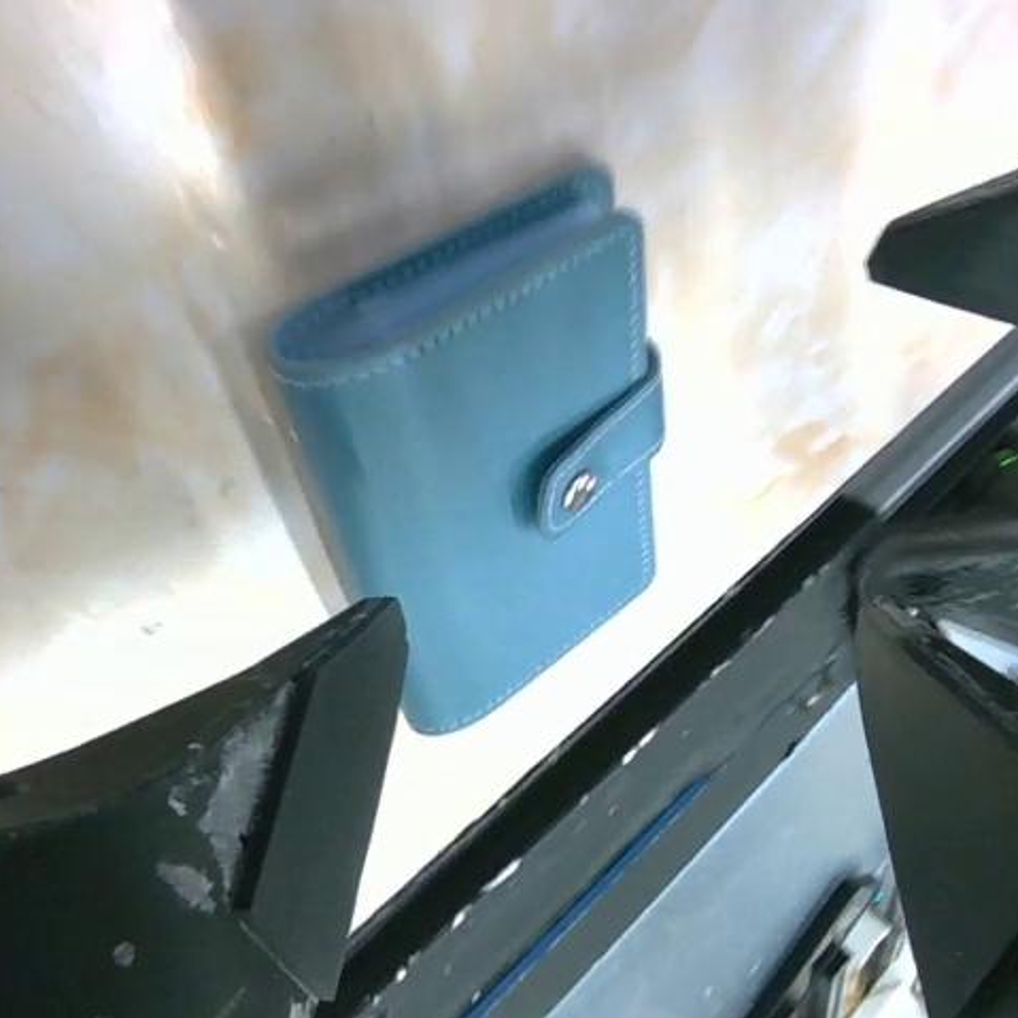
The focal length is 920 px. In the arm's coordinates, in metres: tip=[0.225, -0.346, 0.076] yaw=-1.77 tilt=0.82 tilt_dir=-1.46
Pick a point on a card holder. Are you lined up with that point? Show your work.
Card holder: at (472, 479)
Where the gripper would land if lowered vertically: (457, 515)
Error right in the image ≈ 0.004 m
Error up in the image ≈ 0.006 m
Image right, in the arm's axes = (cos(yaw), sin(yaw)) = (cos(-1.77), sin(-1.77)) = (-0.198, -0.980)
Image up, in the arm's axes = (-sin(yaw), cos(yaw)) = (0.980, -0.198)
Move = error right · image right + error up · image up = 0.004 · (-0.198, -0.980) + 0.006 · (0.980, -0.198) = (0.005, -0.005) m
Target = tip + move = (0.225, -0.346) + (0.005, -0.005) = (0.230, -0.351) m
Distance to move = √(0.005² + (-0.005)²) = 0.007 m
Lined up (within 0.02 m)? 0.007 < 0.02, so yes
